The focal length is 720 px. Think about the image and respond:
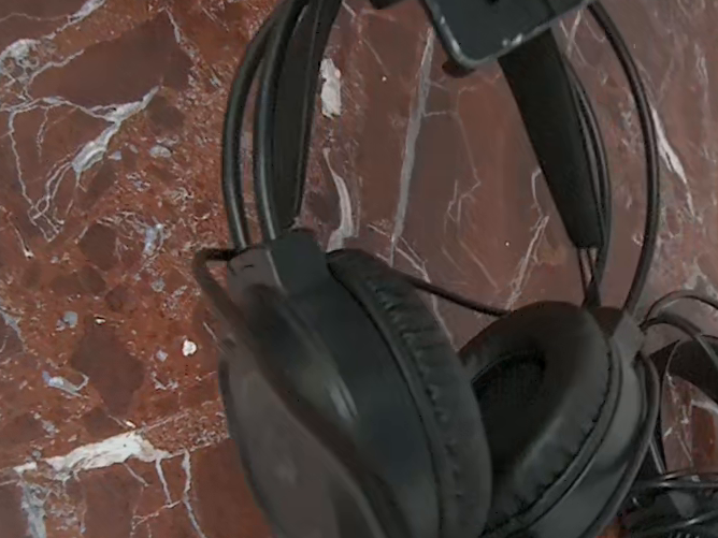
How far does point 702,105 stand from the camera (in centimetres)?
57.9

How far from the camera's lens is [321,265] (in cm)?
21.6

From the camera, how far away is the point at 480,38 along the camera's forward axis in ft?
0.608

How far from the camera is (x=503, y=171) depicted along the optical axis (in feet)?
1.507

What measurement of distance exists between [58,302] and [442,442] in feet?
0.653

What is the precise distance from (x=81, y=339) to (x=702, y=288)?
1.394 ft

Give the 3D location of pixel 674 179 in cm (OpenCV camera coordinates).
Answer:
(24.9, -6.6, 53.9)

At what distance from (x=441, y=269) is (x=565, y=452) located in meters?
0.198

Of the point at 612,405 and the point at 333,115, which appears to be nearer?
the point at 612,405

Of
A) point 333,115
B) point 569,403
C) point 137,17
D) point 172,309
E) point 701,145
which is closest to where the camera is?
point 569,403

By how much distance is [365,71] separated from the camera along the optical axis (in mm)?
430

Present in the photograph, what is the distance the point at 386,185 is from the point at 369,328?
22.2 centimetres

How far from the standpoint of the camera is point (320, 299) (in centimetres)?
20.7

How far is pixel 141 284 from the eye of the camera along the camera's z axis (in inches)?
13.69

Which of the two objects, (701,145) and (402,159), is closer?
(402,159)

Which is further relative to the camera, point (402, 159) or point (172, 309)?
point (402, 159)

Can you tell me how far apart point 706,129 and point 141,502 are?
0.498m

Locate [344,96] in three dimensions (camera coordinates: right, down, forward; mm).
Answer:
(-4, -90, 420)

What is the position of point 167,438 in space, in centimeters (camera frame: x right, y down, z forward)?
(-7.9, 7.0, 33.6)

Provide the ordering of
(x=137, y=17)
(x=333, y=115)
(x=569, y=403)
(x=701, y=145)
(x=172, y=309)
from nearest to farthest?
(x=569, y=403) < (x=172, y=309) < (x=137, y=17) < (x=333, y=115) < (x=701, y=145)

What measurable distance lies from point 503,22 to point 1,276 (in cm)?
23.3

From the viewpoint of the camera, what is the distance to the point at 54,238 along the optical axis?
0.337 metres

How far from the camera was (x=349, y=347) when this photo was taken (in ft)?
0.655
